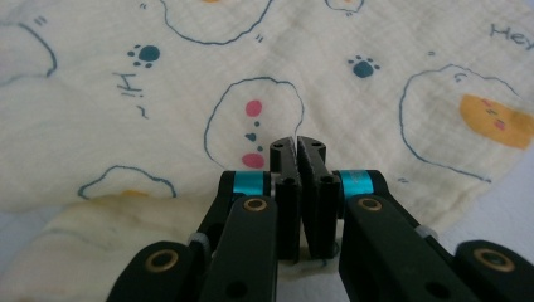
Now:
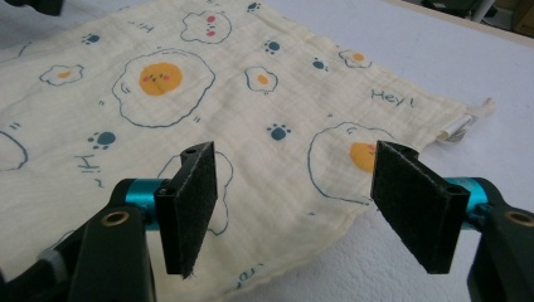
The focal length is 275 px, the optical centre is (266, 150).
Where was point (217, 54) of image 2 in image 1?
out of view
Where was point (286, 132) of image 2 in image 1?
[373, 69]
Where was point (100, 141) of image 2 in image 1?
[142, 56]
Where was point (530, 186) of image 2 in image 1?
out of view
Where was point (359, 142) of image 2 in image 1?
[471, 95]
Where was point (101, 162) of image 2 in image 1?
[144, 85]
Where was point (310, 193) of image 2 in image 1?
[400, 152]
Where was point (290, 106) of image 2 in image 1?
[379, 35]
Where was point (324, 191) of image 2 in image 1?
[419, 153]
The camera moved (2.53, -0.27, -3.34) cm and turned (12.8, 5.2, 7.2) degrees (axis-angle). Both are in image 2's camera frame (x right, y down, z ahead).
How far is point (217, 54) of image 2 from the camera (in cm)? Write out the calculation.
In image 1: out of view, so can't triangulate
Estimated depth ≈ 23.7 cm
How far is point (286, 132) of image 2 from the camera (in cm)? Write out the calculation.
In image 1: (373, 69)
Lens distortion: small
Without the rotation = (373, 69) rotated by (-12.8, -5.2, -7.2) degrees = (335, 124)
Disparity in x = 335 − 286 = 49 px
Pixels from centre = 335 − 266 = 69 px
Depth = (focal length × move right − pixels from centre × move ahead) / disparity = (275 × 2.53 − 69 × (-3.34)) / 49 = (695.75 − (-230.46)) / 49 = 926.21 / 49 = 18.9 cm
